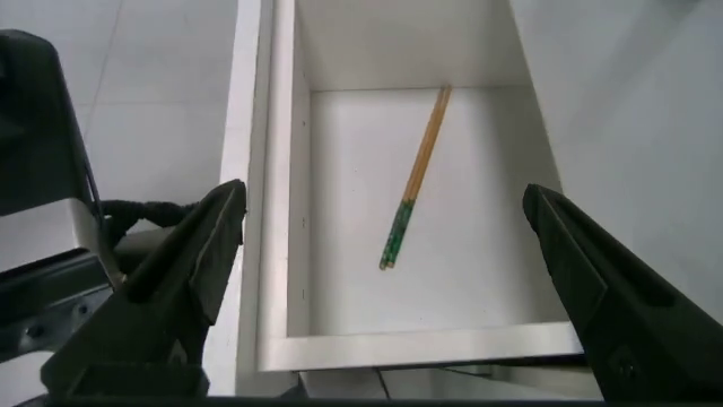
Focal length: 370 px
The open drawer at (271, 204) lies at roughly 260 mm from the camera.
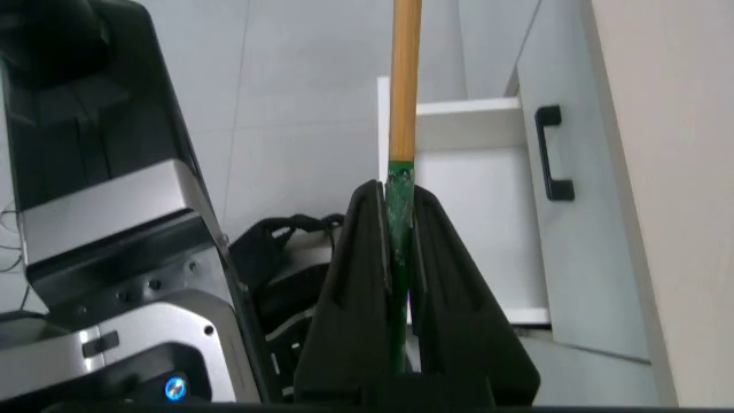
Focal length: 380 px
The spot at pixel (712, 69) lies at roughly 257 mm from the camera.
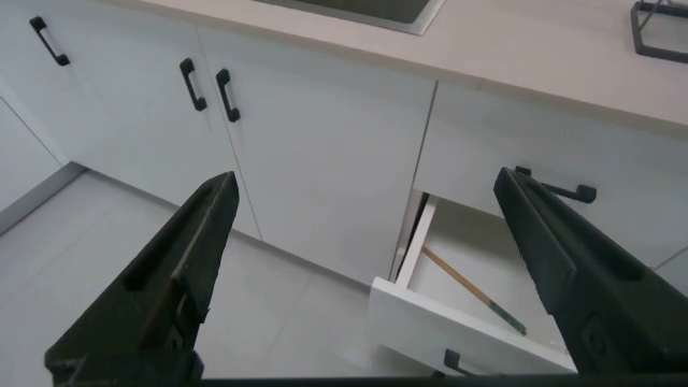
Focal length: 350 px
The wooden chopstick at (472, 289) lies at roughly 638 mm from the camera.
